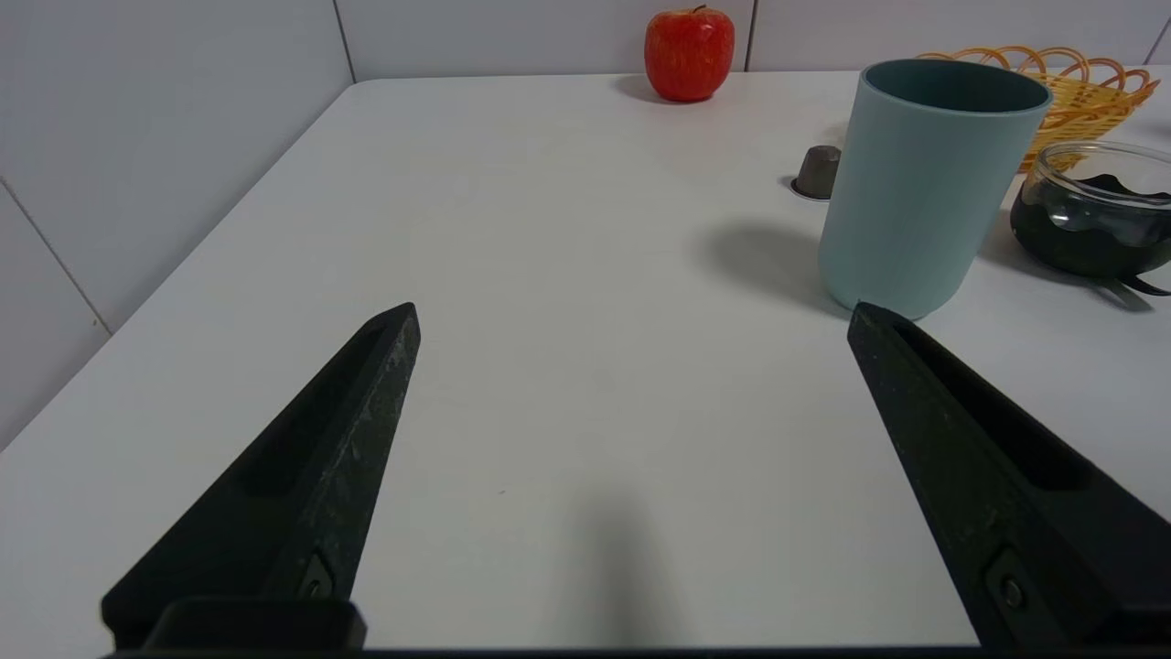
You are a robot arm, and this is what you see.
Check the length of the cup near 929,189. (Unit: mm) A rough figure will do.
119 mm

Verify: width of the cup near 929,189 > 50 mm? Return a boolean.
true

Checking: how far is the cup near 929,189 from my camera right now? (Unit: mm) A rough figure will do.
232 mm

